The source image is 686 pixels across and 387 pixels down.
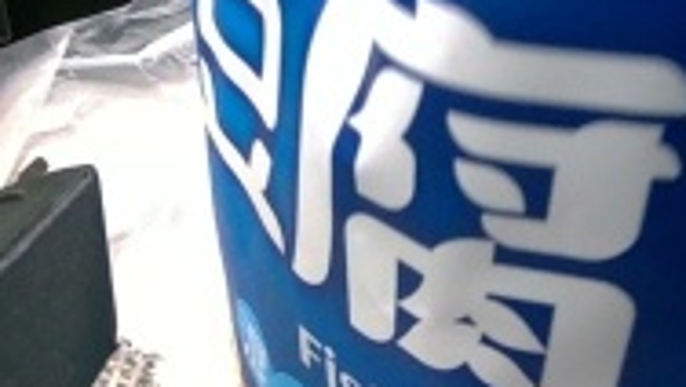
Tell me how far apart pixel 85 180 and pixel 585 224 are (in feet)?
0.194

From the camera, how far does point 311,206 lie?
66mm

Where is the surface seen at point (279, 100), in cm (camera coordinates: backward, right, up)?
(-6.8, -0.5, 0.8)

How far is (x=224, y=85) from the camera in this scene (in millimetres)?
91

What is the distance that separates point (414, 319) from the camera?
0.223 feet

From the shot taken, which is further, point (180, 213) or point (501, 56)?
point (180, 213)

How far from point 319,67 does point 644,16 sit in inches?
0.97

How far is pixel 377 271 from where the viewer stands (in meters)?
0.065

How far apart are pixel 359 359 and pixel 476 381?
0.038ft

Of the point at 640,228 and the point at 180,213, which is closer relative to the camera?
the point at 640,228

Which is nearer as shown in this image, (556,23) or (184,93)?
(556,23)

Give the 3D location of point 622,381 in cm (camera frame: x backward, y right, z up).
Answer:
(-6.4, 2.3, -1.5)

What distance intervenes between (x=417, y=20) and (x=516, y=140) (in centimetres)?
1.0

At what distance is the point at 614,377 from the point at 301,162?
0.031 meters

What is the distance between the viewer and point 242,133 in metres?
0.087

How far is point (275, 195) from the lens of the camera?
73 mm

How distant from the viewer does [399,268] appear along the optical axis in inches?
2.47

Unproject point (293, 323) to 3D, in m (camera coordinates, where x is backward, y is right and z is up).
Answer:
(-0.078, -0.005, -0.012)

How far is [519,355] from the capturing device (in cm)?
6.1

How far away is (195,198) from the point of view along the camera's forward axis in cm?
25.0
